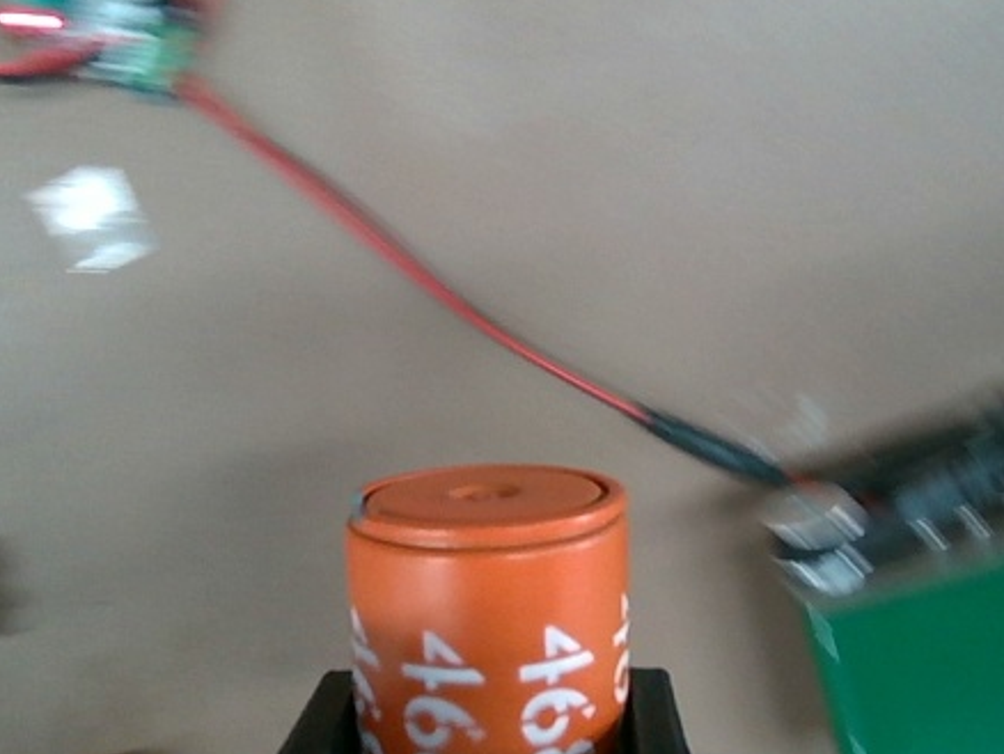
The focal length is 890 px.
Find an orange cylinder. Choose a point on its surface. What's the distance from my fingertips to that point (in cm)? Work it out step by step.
Where the fingertips would meet: pixel (496, 717), depth ≈ 16.4 cm
Orange cylinder: pixel (487, 571), depth ≈ 12.8 cm
Ahead = object depth − fingertip depth = 12.8 − 16.4 = -3.6 cm
Right of the fingertips ≈ 0.1 cm
Down from the fingertips ≈ -3.5 cm
Straight-line distance = √(ahead² + right² + down²) = √((-3.6)² + 0.1² + (-3.5)²) = 5.0 cm
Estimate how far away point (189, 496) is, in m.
0.324
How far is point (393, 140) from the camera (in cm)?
29.6
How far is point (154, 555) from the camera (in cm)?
33.0
